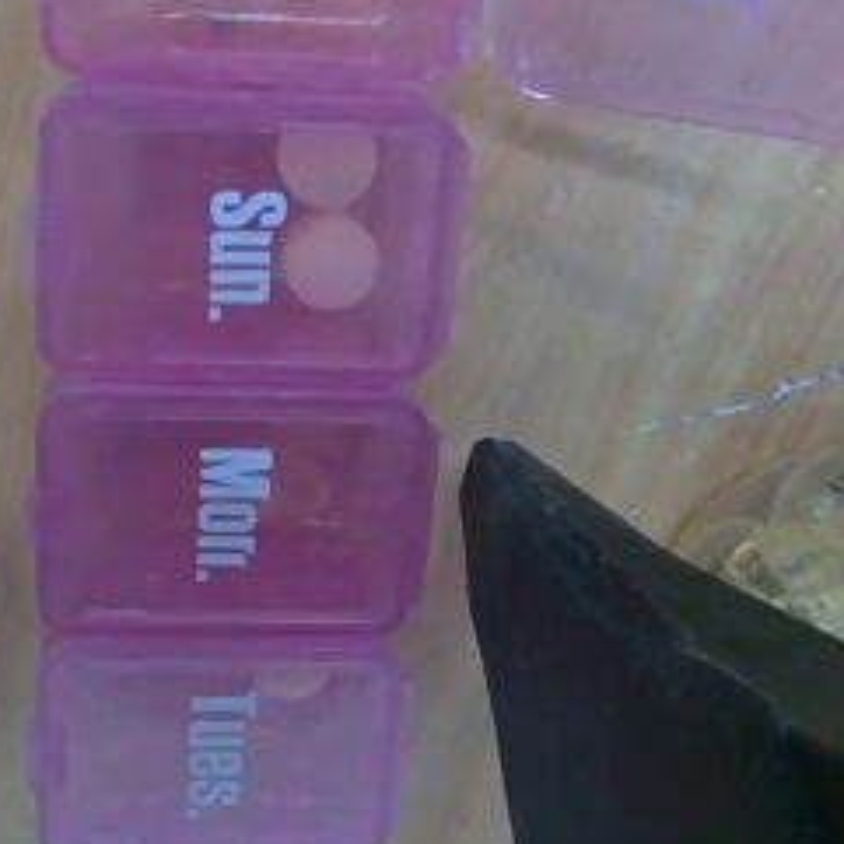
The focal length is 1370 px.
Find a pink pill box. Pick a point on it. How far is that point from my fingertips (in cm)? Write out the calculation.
Where the fingertips would meet: pixel (161, 476), depth ≈ 14.9 cm
Pink pill box: pixel (180, 751), depth ≈ 14.3 cm
Ahead = object depth - fingertip depth = 14.3 - 14.9 = -0.6 cm
Right of the fingertips ≈ 0.2 cm
Down from the fingertips ≈ 2.8 cm
Total distance = sqrt(ahead^2 + right^2 + down^2) = sqrt((-0.6)^2 + 0.2^2 + 2.8^2) = 2.9 cm
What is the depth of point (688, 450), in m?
0.162
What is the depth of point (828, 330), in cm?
15.8
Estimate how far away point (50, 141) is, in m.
0.122
